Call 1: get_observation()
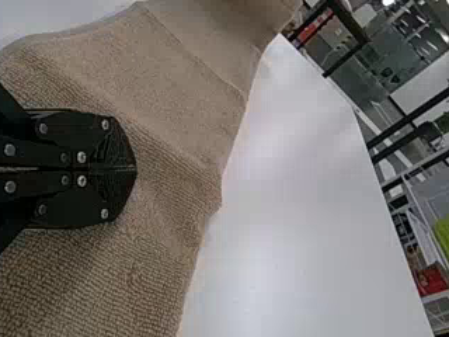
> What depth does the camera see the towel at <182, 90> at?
31 centimeters
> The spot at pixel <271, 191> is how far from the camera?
32 centimeters
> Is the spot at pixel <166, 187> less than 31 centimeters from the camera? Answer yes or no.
yes
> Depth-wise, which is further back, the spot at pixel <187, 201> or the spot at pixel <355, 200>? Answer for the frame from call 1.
the spot at pixel <355, 200>
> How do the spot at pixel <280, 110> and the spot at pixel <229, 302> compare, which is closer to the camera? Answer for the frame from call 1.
the spot at pixel <229, 302>
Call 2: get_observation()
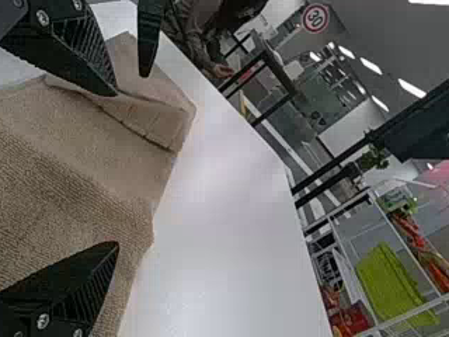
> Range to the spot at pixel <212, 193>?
45 centimeters
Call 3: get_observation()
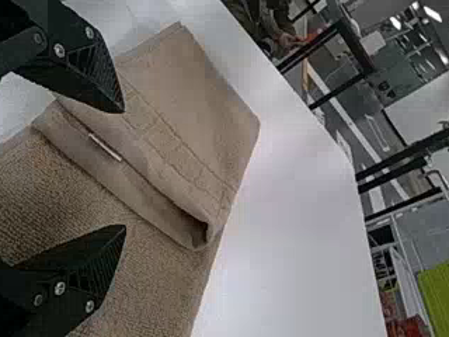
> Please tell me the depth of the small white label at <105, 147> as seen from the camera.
23 centimeters
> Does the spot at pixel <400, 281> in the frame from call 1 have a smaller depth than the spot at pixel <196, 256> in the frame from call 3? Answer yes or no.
no
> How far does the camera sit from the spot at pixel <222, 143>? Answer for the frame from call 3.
35 centimeters
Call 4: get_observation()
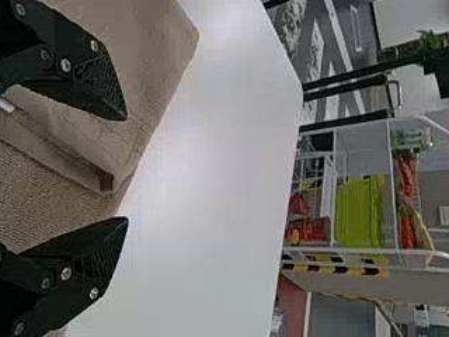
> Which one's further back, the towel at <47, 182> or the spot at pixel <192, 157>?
the spot at pixel <192, 157>
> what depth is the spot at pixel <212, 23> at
45 centimeters
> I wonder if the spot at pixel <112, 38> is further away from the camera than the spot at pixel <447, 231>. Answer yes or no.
no
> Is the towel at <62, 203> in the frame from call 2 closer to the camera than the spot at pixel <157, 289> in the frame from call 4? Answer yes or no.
yes
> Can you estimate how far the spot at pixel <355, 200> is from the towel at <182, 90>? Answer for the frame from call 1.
32 centimeters
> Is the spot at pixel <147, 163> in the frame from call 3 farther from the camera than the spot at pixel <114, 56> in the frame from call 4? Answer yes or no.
no
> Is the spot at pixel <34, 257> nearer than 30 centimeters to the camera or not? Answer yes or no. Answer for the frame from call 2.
yes
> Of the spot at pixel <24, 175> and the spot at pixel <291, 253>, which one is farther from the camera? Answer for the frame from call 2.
the spot at pixel <291, 253>
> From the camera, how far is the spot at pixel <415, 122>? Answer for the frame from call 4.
154 centimeters
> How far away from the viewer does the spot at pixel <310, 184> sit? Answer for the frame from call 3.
51 centimeters
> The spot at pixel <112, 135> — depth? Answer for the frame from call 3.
23 centimeters
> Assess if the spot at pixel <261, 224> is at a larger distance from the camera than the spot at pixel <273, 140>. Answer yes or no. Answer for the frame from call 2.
no
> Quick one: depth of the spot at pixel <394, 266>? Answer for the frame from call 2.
137 centimeters
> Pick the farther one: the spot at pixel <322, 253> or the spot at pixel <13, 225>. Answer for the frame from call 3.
the spot at pixel <322, 253>
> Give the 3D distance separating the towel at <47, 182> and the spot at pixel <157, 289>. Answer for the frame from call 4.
16 centimeters
